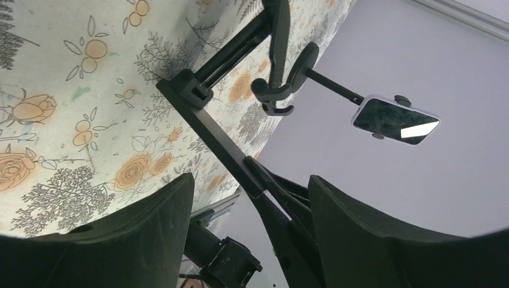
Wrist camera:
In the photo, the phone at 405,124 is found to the right of the gripper.
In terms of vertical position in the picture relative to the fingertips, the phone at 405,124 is further up.
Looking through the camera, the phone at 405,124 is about 0.478 m away.
